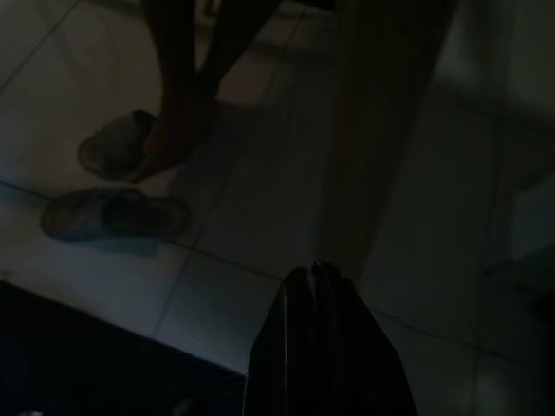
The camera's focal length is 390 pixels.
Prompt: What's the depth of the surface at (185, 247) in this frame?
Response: 73.5 cm

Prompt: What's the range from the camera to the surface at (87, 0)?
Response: 97.1 cm

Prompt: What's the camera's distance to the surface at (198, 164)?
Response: 81.4 cm

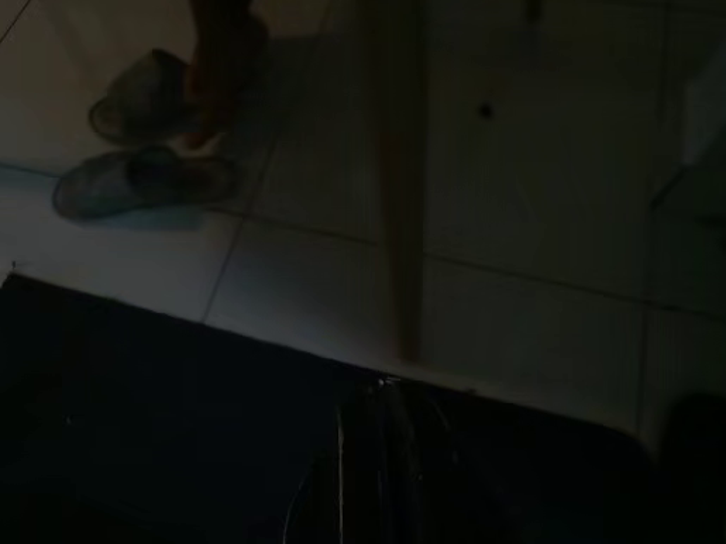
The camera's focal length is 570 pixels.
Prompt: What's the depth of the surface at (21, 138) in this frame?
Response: 88.0 cm

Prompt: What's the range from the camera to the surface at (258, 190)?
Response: 83.5 cm

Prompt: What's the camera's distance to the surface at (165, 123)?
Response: 86.7 cm

